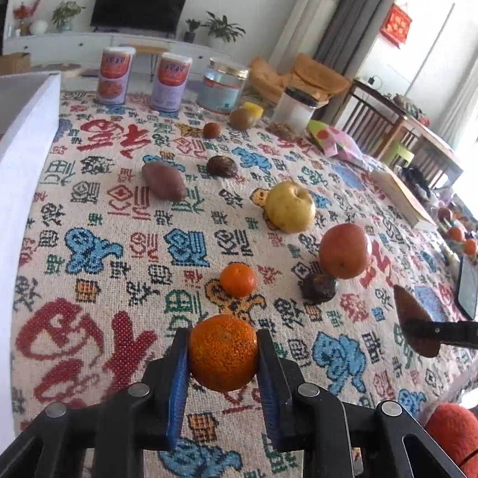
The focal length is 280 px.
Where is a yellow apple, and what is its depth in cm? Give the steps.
Location: (290, 207)
Opposite edges: (277, 184), (301, 232)
Apparent size = √((301 − 277)² + (232 − 184)²) = 54 px
True size ≈ 6.8 cm
Depth = focal length × true size ÷ apparent size = 280 × 6.8 ÷ 54 = 35.3 cm
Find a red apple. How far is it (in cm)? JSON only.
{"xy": [344, 252], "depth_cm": 29.6}
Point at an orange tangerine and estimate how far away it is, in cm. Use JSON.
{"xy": [223, 353], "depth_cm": 10.2}
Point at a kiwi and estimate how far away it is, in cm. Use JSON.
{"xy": [241, 117], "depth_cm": 50.9}
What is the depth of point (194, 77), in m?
2.30
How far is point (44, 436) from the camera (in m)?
0.05
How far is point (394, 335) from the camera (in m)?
0.31
